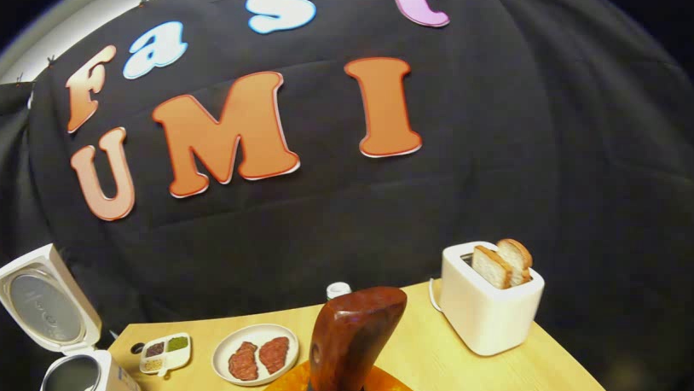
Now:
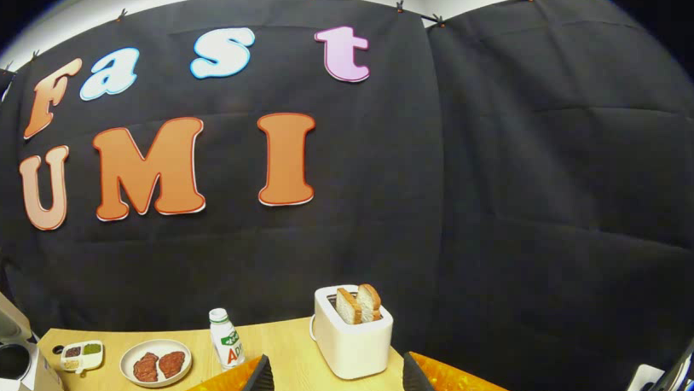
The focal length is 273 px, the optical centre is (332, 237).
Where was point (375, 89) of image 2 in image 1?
[459, 34]
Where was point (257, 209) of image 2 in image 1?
[360, 163]
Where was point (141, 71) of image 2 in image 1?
[192, 38]
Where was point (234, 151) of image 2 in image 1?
[323, 102]
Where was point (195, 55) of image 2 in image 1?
[251, 14]
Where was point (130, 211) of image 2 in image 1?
[209, 182]
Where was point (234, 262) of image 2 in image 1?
[340, 227]
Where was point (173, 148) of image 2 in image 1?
[251, 106]
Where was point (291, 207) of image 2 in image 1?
[398, 157]
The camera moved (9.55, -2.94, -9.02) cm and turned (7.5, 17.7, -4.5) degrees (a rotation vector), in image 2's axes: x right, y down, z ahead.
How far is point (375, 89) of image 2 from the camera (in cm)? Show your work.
Same point in image 1: (459, 34)
Lens distortion: too large to triangulate
Estimated depth ≈ 78.0 cm
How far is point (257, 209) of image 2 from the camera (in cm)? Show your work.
Same point in image 1: (360, 163)
Lens distortion: too large to triangulate
Estimated depth ≈ 76.0 cm
